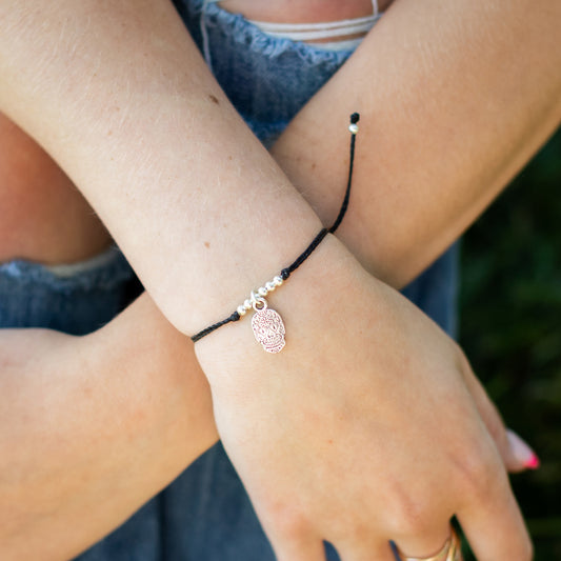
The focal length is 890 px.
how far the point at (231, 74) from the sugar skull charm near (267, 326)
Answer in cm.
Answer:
10.7 centimeters
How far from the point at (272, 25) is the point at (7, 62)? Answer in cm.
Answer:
8.9 centimeters
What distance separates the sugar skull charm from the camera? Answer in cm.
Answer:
26.3 centimeters
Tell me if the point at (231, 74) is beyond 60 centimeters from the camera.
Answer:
No
